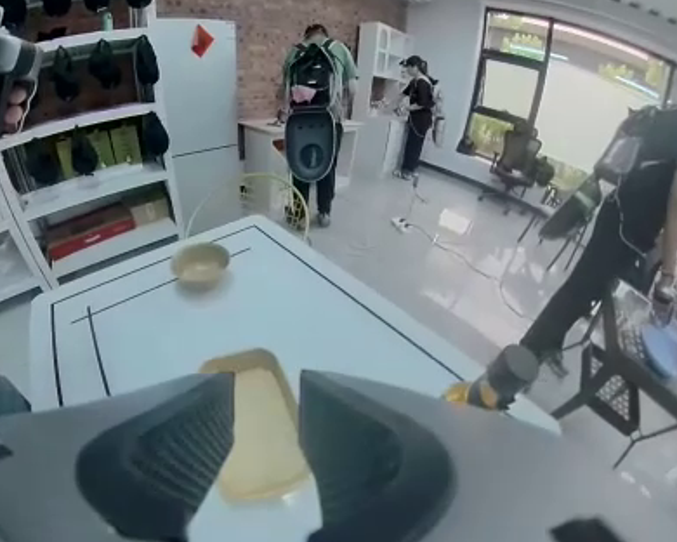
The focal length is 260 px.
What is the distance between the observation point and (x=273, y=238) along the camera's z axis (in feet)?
1.991

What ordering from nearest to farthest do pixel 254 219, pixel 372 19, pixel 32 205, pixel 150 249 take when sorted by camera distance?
pixel 254 219 → pixel 32 205 → pixel 150 249 → pixel 372 19

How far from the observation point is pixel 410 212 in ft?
8.695

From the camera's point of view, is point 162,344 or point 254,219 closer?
point 162,344

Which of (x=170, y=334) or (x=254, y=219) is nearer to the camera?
(x=170, y=334)

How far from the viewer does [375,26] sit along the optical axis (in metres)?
2.375

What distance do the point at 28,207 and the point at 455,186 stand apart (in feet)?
14.319

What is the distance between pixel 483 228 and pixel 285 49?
2687mm

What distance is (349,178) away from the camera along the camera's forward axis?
9.983 feet

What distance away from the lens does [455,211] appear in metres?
2.882

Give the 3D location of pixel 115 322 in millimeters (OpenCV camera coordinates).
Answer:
(-374, 100, 345)

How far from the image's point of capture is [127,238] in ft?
4.594

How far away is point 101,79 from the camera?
730 mm

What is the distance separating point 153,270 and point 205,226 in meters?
1.523

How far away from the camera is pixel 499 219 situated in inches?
114.75

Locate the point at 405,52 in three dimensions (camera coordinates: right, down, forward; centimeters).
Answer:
(108.2, -288.5, 296.6)

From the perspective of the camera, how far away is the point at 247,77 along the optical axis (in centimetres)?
192.6

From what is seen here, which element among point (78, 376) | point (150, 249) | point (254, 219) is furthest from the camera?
point (150, 249)

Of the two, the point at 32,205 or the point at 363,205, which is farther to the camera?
the point at 363,205

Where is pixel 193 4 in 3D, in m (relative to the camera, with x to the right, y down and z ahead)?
(-0.970, -2.062, 1.206)

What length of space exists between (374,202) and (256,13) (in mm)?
2146

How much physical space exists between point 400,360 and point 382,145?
307.1 centimetres

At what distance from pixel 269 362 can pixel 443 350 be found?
283mm
